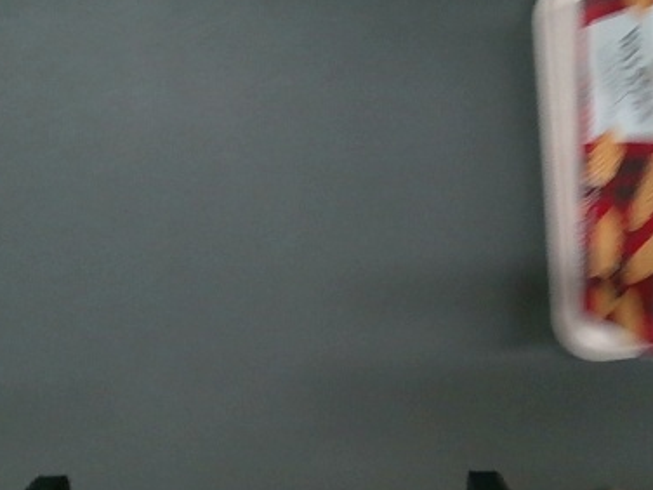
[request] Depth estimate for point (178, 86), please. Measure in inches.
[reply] approx. 18.1 inches
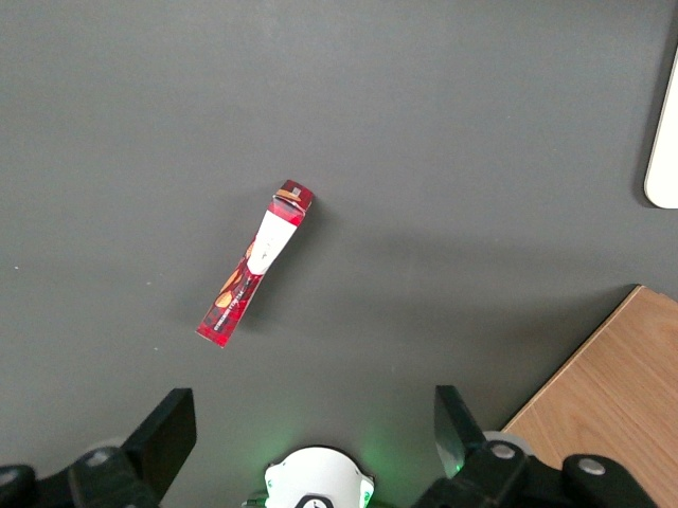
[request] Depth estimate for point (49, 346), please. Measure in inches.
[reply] approx. 25.8 inches
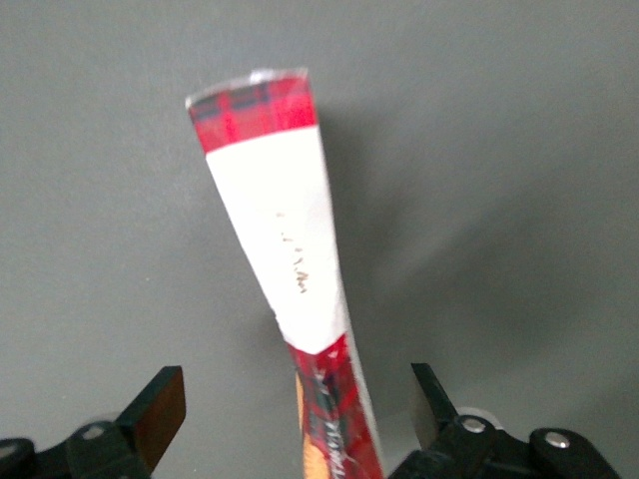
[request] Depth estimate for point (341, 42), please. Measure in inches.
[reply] approx. 8.3 inches
